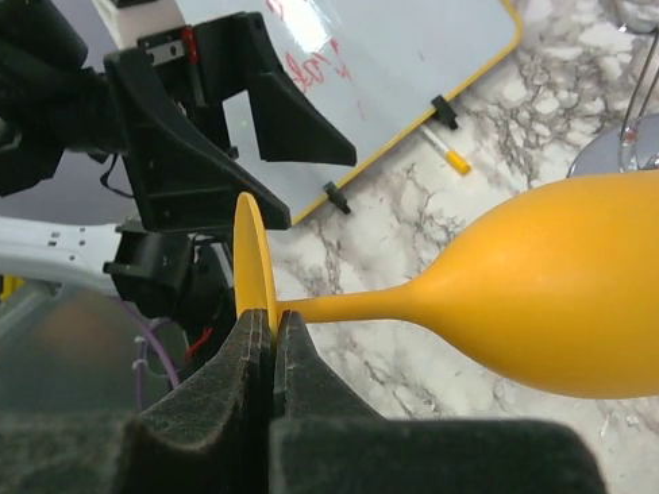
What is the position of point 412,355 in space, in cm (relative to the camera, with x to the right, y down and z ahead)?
(7.4, 9.8, 48.1)

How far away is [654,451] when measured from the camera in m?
0.36

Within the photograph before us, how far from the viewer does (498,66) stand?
61.3cm

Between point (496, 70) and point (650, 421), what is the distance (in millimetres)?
401

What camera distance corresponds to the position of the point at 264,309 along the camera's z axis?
5.53 inches

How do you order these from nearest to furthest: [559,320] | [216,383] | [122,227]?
1. [216,383]
2. [559,320]
3. [122,227]

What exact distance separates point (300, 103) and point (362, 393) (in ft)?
0.89

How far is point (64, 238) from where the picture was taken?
20.47 inches

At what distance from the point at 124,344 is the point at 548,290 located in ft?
2.07

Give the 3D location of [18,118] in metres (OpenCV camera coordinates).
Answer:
(-0.213, -0.088, 0.349)

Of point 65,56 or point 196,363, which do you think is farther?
point 196,363

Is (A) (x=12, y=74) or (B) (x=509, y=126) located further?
(B) (x=509, y=126)

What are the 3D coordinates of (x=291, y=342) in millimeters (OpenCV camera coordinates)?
(-8, 20, 112)

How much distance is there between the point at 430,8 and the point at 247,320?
1.756 ft

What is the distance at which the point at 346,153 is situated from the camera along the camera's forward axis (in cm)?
35.6

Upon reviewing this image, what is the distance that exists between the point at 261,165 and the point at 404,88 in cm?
17.9

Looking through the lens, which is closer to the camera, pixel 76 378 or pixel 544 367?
pixel 544 367

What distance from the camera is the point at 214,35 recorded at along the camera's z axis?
33.1 centimetres

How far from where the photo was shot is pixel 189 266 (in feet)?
1.83

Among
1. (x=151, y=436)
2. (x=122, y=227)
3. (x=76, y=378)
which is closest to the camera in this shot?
(x=151, y=436)

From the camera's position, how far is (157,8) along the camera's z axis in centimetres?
30.2

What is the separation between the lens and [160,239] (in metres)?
0.53

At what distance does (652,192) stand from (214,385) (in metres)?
0.14
